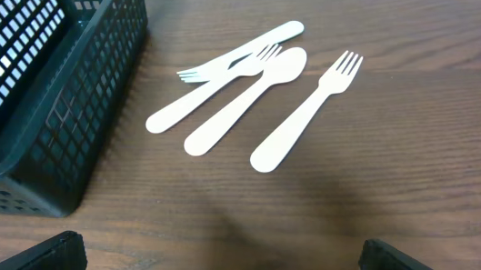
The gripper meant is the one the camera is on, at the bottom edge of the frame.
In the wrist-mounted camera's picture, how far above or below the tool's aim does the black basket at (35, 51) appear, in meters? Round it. up 0.04
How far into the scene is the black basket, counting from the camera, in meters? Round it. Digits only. 0.32
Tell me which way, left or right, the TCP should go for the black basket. left
